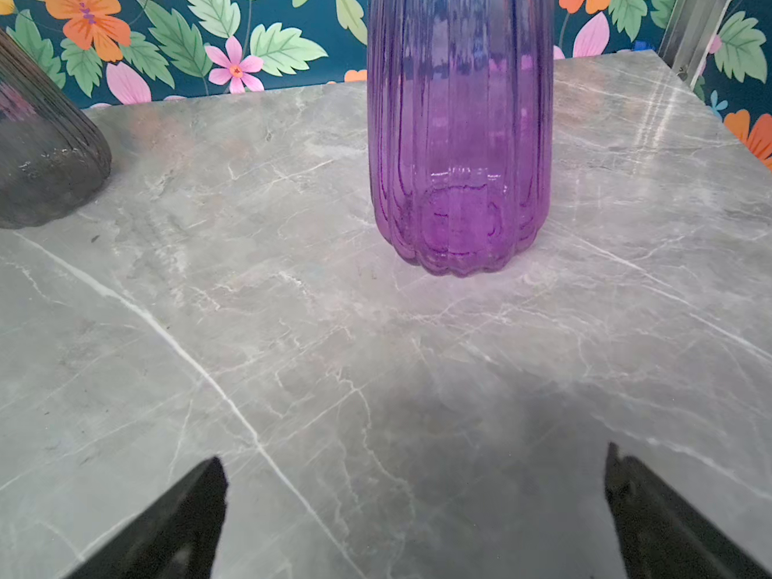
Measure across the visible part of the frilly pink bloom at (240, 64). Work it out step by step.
Physical span ≈ 4.9 cm
Endpoints: (216, 67), (263, 62)
Span in pixels = √((263 − 216)² + (67 − 62)²) = 47 px
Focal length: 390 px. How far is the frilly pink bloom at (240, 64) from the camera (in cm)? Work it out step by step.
Depth = focal length × physical span ÷ span in pixels = 390 × 4.9 ÷ 47 = 40.7 cm
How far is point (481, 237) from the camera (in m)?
0.206
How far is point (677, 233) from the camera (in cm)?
24.6
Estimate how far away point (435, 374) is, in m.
0.200
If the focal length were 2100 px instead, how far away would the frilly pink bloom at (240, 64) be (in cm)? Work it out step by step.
Depth = focal length × physical span ÷ span in pixels = 2100 × 4.9 ÷ 47 = 218.9 cm
